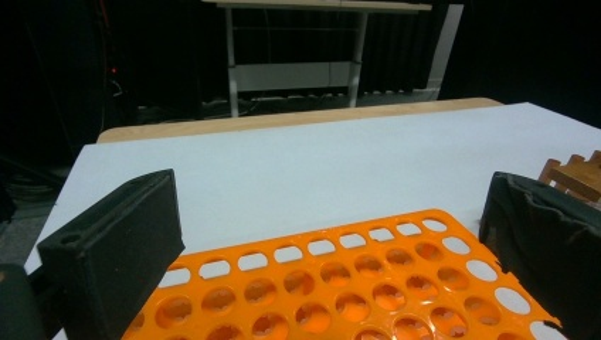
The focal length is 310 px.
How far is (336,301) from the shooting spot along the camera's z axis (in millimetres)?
169

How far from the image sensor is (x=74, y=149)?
1.289 m

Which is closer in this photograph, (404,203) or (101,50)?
(404,203)

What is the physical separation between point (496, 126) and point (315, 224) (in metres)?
0.416

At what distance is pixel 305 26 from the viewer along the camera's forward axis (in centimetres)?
198.0

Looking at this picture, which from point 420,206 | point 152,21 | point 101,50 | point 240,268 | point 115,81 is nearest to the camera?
point 240,268

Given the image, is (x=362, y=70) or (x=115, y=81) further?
(x=362, y=70)

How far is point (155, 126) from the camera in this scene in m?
0.493

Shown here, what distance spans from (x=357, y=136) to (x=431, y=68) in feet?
8.363

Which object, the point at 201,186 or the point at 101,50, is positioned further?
the point at 101,50

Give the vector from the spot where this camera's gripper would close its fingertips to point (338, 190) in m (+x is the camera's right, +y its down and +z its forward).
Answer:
(0.031, 0.014, 0.225)

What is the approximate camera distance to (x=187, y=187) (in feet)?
1.078

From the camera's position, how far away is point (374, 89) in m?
2.537

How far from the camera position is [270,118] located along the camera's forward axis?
547 mm

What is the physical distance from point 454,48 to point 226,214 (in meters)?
1.612

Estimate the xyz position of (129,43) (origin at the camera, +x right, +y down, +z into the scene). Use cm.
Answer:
(-99.3, -74.1, 177.3)

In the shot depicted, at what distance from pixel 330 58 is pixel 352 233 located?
2.135 metres

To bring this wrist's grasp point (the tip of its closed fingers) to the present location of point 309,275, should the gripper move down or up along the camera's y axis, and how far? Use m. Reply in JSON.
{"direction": "down", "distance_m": 0.054}

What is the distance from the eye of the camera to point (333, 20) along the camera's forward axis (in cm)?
202.1

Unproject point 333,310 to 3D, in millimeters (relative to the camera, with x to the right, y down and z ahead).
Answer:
(17, 74, 161)

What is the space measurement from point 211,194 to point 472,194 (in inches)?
11.31

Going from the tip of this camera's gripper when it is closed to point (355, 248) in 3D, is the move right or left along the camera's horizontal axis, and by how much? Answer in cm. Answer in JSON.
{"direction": "right", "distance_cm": 2.6}

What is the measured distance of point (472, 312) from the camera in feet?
0.561

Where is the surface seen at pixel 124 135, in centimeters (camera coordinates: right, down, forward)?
(-26.9, -5.4, 46.6)

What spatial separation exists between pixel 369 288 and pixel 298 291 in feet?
0.134

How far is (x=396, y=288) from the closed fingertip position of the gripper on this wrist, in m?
0.099

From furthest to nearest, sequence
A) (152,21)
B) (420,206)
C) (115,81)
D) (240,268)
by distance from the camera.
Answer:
(115,81)
(152,21)
(420,206)
(240,268)
